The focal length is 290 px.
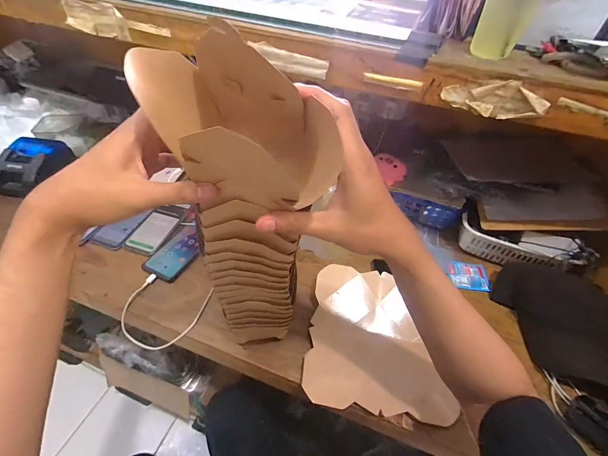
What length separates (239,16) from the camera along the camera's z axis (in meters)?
0.525

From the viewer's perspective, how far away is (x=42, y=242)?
216mm

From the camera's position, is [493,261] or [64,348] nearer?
[493,261]

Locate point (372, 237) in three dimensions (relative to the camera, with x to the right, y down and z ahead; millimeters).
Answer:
(60, 8, 255)

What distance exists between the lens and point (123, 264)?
59.6 centimetres

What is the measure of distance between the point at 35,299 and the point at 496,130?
775mm

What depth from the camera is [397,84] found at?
46.7 centimetres

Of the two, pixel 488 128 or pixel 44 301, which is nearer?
pixel 44 301

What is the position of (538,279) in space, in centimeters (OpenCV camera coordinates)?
(49.2, 10.7, 61.9)

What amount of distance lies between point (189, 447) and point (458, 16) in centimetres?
142.6

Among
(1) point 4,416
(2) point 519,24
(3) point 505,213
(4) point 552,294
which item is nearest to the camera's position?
(1) point 4,416

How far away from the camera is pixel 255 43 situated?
0.499 meters

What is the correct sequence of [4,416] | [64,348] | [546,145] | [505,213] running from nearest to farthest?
[4,416], [546,145], [505,213], [64,348]

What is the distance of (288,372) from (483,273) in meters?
0.467

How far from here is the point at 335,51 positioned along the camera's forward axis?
0.472 metres

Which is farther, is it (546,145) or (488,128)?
(488,128)

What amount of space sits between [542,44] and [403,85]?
0.244 m

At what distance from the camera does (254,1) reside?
2.085 feet

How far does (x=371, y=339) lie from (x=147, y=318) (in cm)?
41.9

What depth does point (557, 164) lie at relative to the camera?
1.730 ft

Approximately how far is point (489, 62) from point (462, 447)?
58.4 centimetres

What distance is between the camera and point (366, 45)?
0.462m

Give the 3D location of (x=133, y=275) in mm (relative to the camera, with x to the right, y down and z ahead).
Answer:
(-345, 97, 586)
